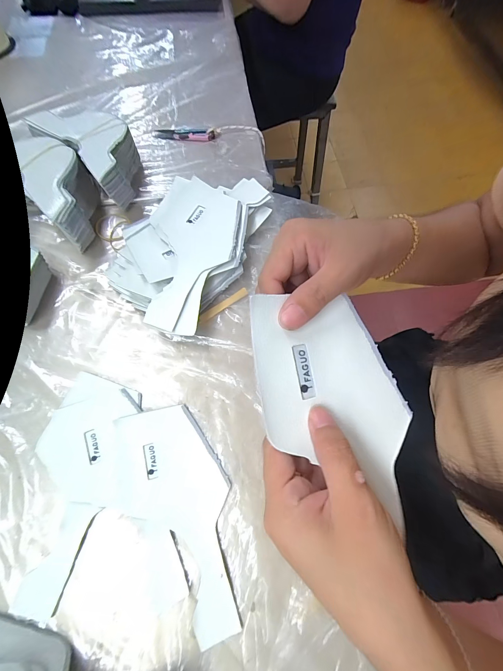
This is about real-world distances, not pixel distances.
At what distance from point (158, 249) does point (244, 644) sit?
412 millimetres

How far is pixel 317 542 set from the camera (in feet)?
0.458

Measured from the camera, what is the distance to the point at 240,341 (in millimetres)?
351

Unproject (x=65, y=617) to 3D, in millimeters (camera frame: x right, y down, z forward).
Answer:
(-166, 252, 253)

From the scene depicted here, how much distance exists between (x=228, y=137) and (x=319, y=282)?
1.396 feet

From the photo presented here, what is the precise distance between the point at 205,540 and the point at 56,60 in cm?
86.0

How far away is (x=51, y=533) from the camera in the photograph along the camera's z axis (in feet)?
0.893

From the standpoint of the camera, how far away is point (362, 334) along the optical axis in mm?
202

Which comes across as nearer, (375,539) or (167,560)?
(375,539)

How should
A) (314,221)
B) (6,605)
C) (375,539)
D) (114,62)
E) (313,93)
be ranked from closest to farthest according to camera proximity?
1. (375,539)
2. (314,221)
3. (6,605)
4. (114,62)
5. (313,93)

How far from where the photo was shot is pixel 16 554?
0.269 meters

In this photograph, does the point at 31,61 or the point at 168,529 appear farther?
the point at 31,61

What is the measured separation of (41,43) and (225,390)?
31.69 inches

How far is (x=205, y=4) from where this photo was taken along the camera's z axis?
60.9 centimetres

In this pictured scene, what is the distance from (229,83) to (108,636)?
79.1cm

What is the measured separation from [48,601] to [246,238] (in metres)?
0.438

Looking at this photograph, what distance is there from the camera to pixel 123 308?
36.0 cm

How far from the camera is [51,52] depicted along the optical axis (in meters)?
0.564

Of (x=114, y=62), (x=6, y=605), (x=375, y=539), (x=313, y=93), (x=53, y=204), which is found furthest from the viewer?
(x=313, y=93)

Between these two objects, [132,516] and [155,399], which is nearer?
[132,516]

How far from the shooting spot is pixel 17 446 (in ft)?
0.987

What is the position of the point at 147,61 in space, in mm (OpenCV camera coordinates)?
(-203, -535, 552)

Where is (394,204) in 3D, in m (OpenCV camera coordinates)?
(0.747, -0.685, 1.478)
